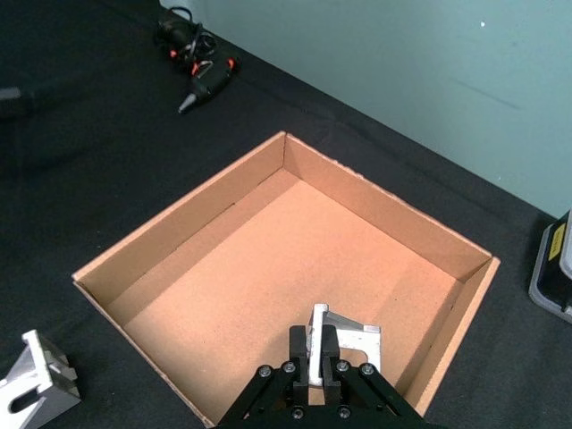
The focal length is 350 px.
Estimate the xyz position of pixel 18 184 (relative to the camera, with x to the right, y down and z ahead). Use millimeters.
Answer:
(-231, -26, 301)

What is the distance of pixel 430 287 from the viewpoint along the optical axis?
27.2cm

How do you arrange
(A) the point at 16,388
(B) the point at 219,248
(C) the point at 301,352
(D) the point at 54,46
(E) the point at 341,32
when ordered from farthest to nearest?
(E) the point at 341,32, (D) the point at 54,46, (B) the point at 219,248, (A) the point at 16,388, (C) the point at 301,352

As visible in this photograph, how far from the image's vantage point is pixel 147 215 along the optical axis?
294mm

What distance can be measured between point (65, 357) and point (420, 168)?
34.0cm

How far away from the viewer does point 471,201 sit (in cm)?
33.8

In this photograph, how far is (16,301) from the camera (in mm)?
238

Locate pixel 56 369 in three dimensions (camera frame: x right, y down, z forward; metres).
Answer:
(-0.124, 0.084, 0.190)

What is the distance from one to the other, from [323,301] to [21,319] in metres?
0.20

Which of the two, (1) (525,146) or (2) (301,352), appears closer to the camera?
(2) (301,352)

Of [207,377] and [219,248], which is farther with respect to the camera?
[219,248]

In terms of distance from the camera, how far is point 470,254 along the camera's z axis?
260 millimetres

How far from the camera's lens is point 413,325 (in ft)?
0.82

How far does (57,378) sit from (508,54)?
642 millimetres

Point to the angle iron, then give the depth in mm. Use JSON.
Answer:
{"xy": [346, 338], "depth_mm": 150}

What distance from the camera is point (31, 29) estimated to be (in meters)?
0.47

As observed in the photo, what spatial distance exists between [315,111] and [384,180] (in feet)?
0.40

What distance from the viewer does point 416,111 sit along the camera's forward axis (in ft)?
2.18
